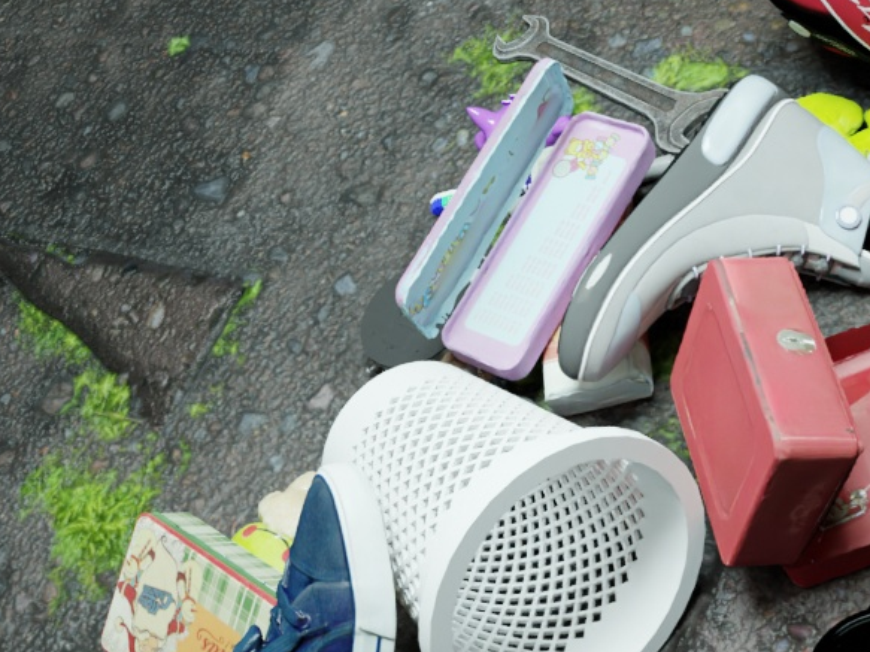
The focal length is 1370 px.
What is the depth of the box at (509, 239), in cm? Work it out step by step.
Opposite edges: (564, 68), (411, 327)
Actual size ≈ 21.2 cm
Size in pixels = sqrt((564 - 411)^2 + (327 - 68)^2) = 301 px
Distance = focal length * actual size / size in pixels = 1370 * 21.2 / 301 = 96.5 cm
